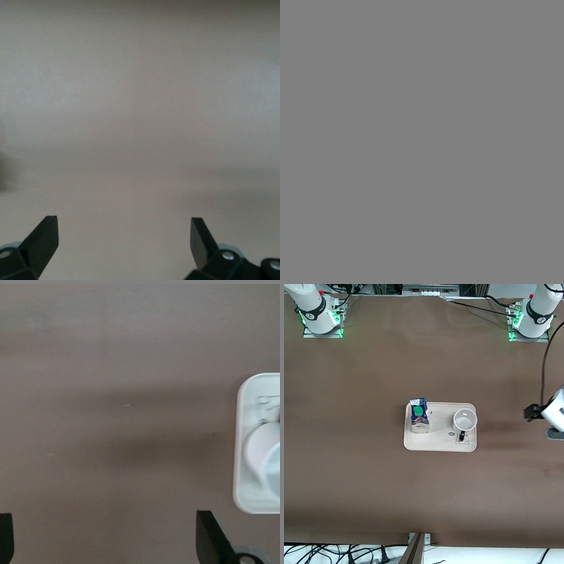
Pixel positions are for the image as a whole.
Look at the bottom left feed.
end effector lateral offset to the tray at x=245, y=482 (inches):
8 right
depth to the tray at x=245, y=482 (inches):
19
